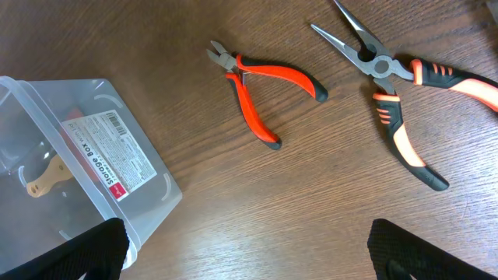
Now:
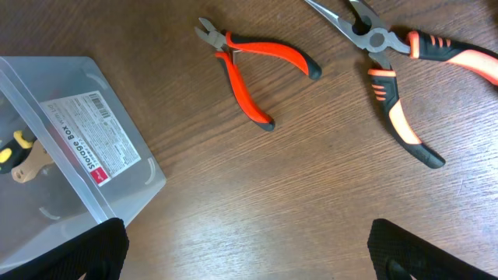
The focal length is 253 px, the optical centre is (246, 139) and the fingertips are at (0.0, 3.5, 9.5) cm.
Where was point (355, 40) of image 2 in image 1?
[360, 66]
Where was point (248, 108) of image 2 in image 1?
[256, 127]
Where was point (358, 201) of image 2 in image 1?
[363, 220]
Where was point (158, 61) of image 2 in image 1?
[170, 79]
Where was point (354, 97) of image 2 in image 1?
[359, 119]
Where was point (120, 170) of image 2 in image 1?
[138, 185]
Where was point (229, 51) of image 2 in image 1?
[238, 73]
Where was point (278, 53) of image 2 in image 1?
[285, 75]
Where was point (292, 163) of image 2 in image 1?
[298, 181]
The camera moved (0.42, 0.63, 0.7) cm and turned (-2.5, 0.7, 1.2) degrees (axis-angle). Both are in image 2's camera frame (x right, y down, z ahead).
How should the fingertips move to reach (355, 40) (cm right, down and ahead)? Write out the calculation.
Match in image 1: (360, 66)
Lens distortion: small
With the camera's turn undone = (360, 66) rotated by (2.5, -0.7, -1.2) degrees = (356, 52)
Shift in y = 52 - 40 = 12 px
Pixels from centre = 52 - 139 = -87 px
Depth = (focal length · move down - pixels from centre · move ahead) / shift = (253 · 0.63 - (-87) · 0.7) / 12 = (159.39 - (-60.9)) / 12 = 220.29 / 12 = 18.4 cm
Right of the camera = (x - centre x) · depth / focal length = (355 - 246) · 18.4 / 253 = 7.9 cm
Down from the camera = (y - centre y) · depth / focal length = (40 - 139) · 18.4 / 253 = -7.2 cm
From the fingertips = (right, down, depth) - fingertips = (7.9, -7.2, 18.4) - (0.0, 3.5, 9.5) = (7.9, -10.7, 8.9) cm
Between the fingers? no
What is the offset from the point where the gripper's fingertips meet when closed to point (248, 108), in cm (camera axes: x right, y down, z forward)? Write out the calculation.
Match in image 1: (256, 127)
Lens distortion: small
With the camera's turn undone = (256, 127) rotated by (2.5, -0.7, -1.2) degrees = (253, 116)
Shift in y = 116 - 108 = 8 px, too small to triangulate
Estimated depth ≈ 22.6 cm
Right of the camera = (x - centre x) · depth / focal length = (248 - 246) · 22.6 / 253 = 0.2 cm
Down from the camera = (y - centre y) · depth / focal length = (108 - 139) · 22.6 / 253 = -2.8 cm
From the fingertips = (right, down, depth) - fingertips = (0.2, -2.8, 22.6) - (0.0, 3.5, 9.5) = (0.2, -6.3, 13.1) cm
Between the fingers? no
